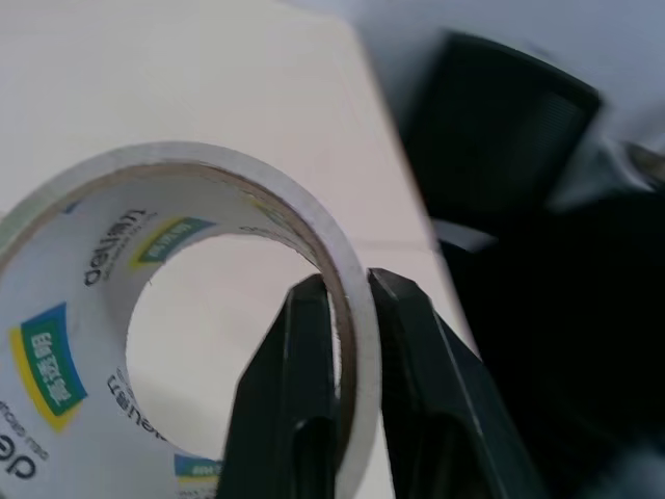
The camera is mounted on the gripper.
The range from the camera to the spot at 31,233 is 7.4 cm.
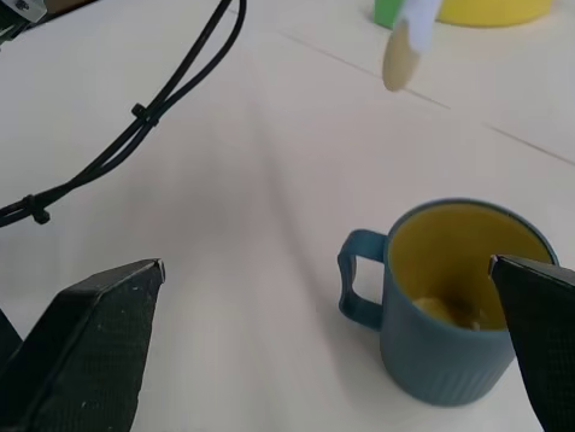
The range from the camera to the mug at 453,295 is 26.3 cm.
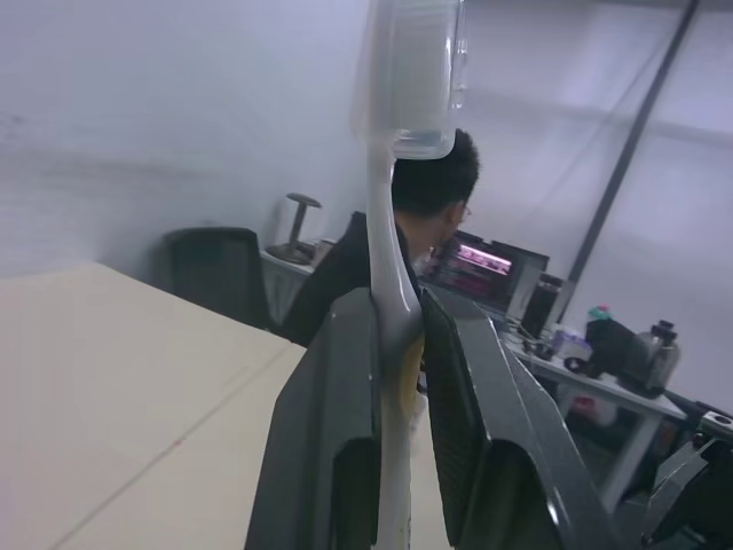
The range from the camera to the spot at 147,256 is 92.5 cm.
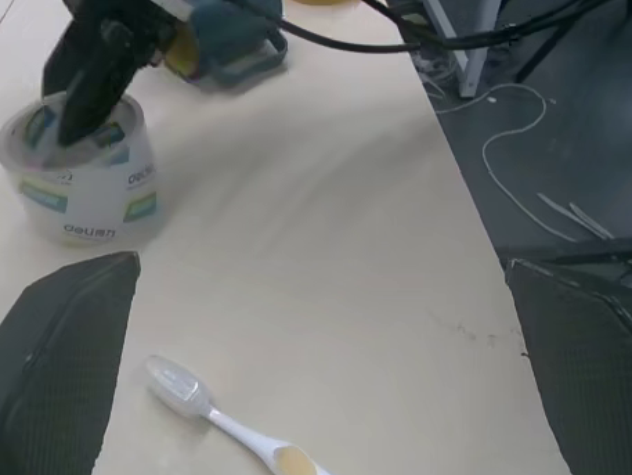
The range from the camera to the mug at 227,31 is 43.5 cm.
